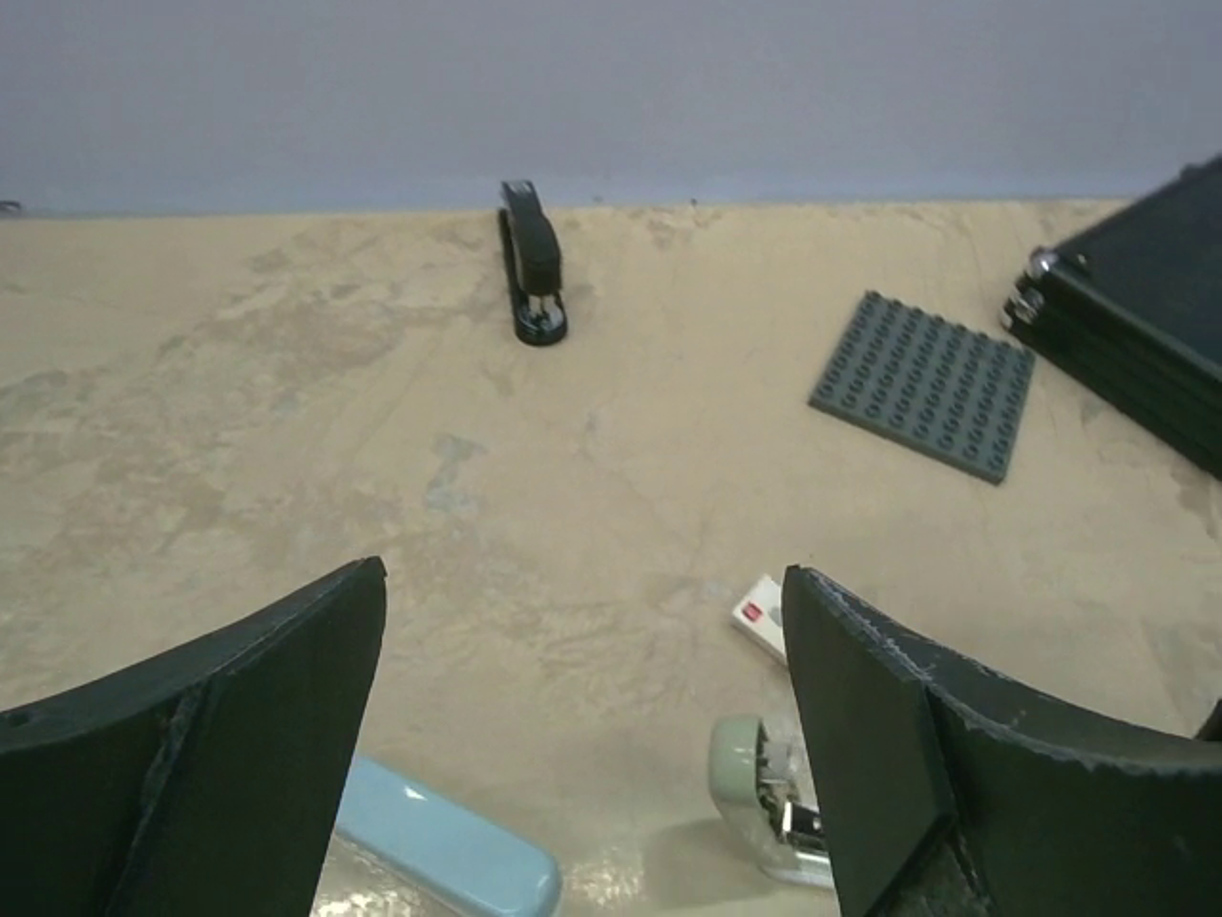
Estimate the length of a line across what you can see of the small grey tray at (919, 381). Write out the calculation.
Actual size ≈ 12.4 cm
Edge pixels: (836, 349), (1018, 420)
Size in pixels = √((1018 − 836)² + (420 − 349)²) = 195 px
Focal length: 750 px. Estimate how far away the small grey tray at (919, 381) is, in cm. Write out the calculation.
Depth = focal length × actual size / size in pixels = 750 × 12.4 / 195 = 47.7 cm
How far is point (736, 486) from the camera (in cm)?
44.0
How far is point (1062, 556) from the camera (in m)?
0.43
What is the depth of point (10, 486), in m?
0.40
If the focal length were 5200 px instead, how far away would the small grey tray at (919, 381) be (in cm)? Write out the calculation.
Depth = focal length × actual size / size in pixels = 5200 × 12.4 / 195 = 330.7 cm
